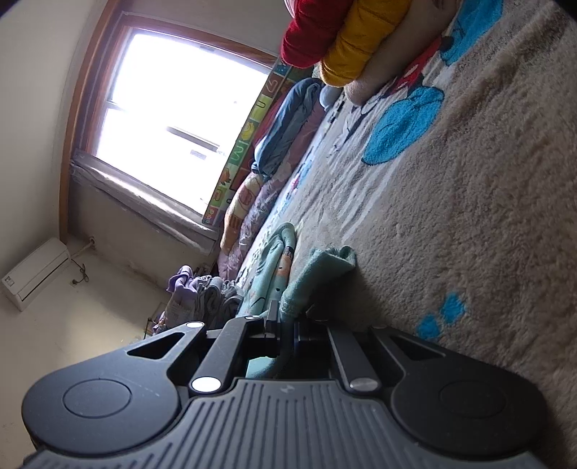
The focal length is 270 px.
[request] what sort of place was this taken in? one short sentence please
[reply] it's indoors, in a room with pale walls.
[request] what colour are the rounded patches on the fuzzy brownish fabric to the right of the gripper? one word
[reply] blue
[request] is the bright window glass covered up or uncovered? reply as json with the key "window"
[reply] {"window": "uncovered"}
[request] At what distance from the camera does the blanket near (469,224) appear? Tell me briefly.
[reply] Seen from the camera, the blanket near (469,224) lies at a depth of 7.5 centimeters.
